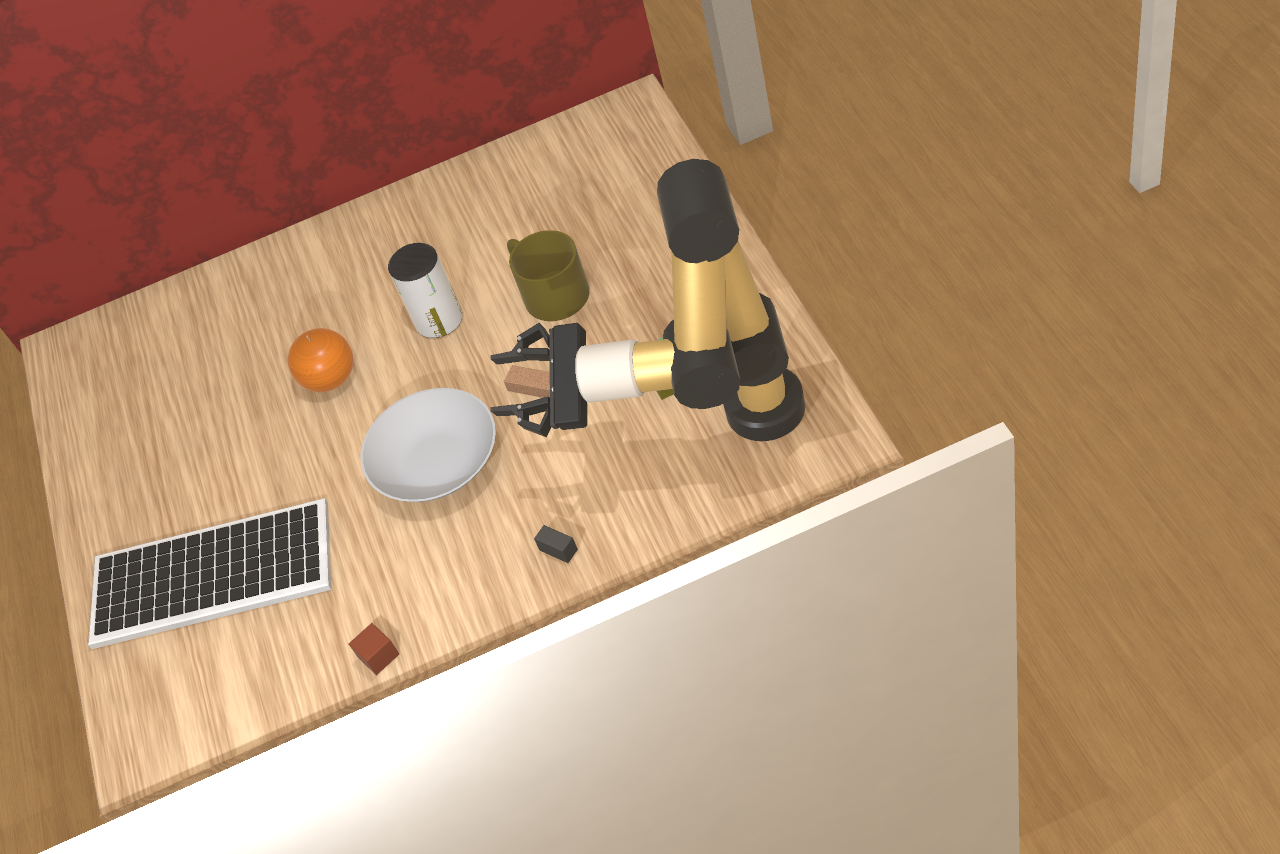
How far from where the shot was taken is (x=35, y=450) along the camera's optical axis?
3.367m

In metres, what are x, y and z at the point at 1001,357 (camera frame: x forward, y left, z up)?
(3.005, -0.698, 0.134)

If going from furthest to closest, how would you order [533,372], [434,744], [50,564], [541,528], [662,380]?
1. [50,564]
2. [533,372]
3. [541,528]
4. [662,380]
5. [434,744]

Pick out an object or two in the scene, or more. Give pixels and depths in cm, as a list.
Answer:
- cube [374,649]: 175.2 cm
- block [556,544]: 179.7 cm

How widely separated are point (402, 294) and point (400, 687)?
52.5 cm

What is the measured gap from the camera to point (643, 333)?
200.2cm

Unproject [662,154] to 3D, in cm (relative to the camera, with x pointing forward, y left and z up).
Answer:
(219.6, -3.2, 38.4)

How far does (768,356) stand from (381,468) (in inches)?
20.33

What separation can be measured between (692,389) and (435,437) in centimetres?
42.0

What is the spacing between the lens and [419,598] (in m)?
1.825

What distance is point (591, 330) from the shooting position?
79.66 inches

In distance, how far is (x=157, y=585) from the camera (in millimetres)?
1892

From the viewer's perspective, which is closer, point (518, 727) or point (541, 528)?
point (518, 727)

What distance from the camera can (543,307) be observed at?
6.647ft

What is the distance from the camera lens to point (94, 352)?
7.162 feet

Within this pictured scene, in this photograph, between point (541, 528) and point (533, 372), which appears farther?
point (533, 372)

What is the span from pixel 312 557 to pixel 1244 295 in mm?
1950

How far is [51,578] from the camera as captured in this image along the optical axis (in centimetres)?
314.4
